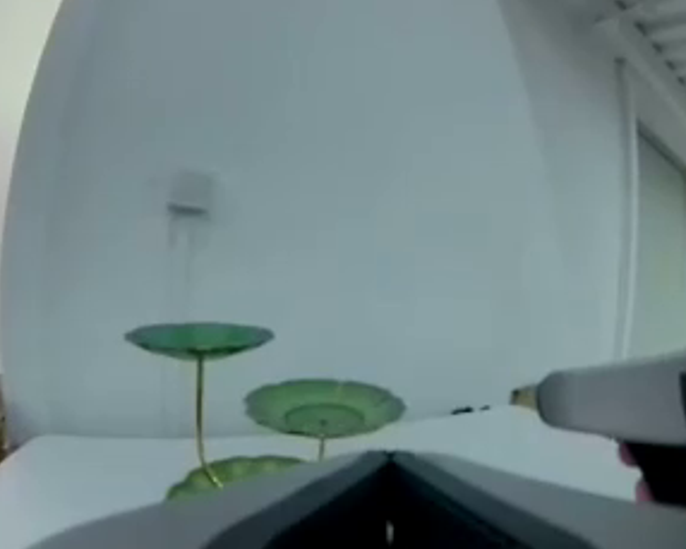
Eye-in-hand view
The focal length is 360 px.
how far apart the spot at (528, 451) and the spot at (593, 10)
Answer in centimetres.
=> 217 cm.
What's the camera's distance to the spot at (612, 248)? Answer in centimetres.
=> 157 cm.
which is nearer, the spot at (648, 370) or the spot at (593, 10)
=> The spot at (648, 370).
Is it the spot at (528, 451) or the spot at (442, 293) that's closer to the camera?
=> The spot at (528, 451).
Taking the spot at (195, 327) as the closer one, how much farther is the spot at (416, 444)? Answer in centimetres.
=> 22 cm.
